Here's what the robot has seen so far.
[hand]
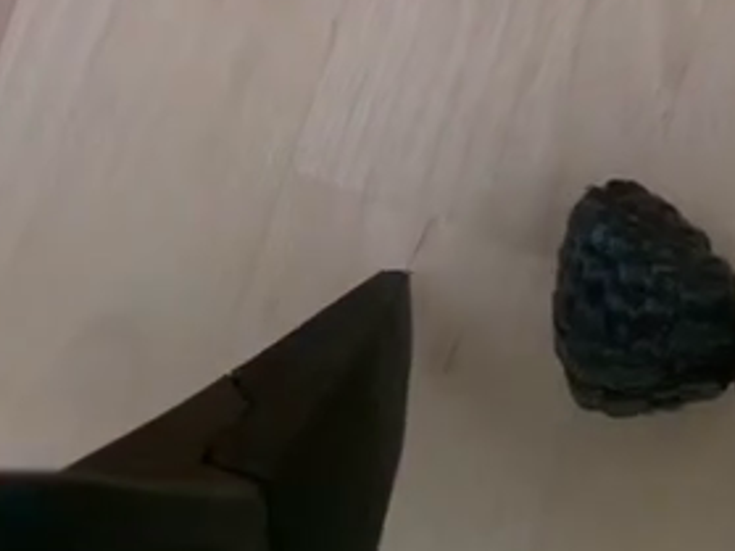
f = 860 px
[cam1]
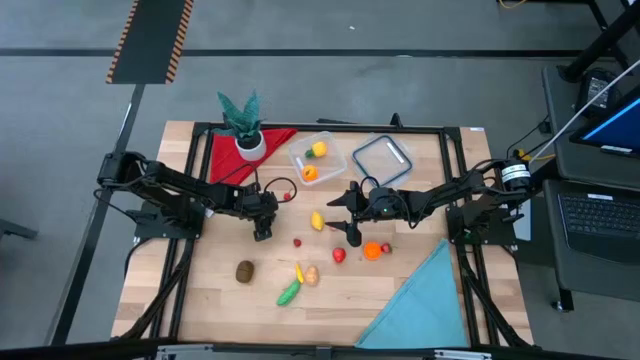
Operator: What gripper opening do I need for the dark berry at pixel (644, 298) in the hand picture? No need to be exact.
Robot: 2 centimetres.
